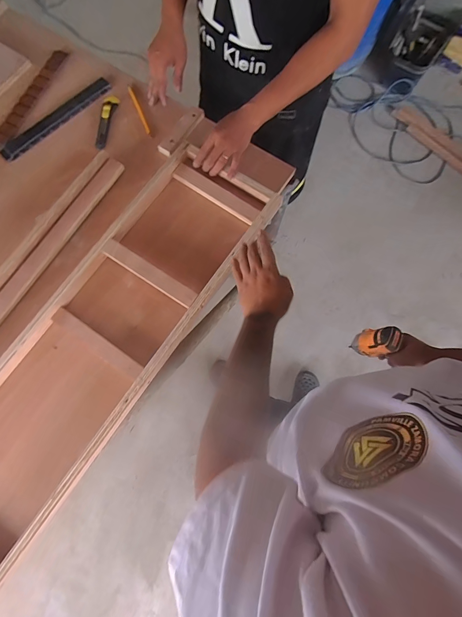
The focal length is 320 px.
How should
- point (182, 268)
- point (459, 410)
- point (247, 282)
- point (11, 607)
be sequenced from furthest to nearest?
point (11, 607) → point (182, 268) → point (247, 282) → point (459, 410)

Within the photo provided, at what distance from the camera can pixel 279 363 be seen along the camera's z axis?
1.522 metres

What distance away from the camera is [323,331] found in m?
1.557

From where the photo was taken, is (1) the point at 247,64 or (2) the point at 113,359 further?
(1) the point at 247,64

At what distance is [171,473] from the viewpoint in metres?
1.419

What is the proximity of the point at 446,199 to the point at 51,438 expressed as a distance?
2051mm

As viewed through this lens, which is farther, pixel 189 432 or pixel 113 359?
pixel 189 432

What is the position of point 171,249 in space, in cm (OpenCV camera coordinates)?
(-13.5, -13.4, 72.5)

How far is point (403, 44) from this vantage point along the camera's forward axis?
5.850 ft

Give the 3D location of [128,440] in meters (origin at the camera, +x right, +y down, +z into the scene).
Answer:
(-0.455, 0.584, 1.418)

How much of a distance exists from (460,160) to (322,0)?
1.610 meters

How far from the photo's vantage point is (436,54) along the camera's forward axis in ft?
5.947

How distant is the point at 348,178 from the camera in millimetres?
1675

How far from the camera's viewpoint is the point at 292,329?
1.543 meters

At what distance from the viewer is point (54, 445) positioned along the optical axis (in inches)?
24.94

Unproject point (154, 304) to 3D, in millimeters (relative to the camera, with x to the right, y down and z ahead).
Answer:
(-158, -8, 662)

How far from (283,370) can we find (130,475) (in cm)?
83.4

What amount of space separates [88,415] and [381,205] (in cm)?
168.7

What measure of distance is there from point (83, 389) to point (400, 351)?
67.8 centimetres

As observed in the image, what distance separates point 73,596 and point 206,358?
1076mm

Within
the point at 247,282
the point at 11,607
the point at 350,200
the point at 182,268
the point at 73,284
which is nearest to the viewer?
the point at 247,282

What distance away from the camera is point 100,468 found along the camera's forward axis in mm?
1393

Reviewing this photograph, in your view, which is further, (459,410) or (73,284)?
(73,284)
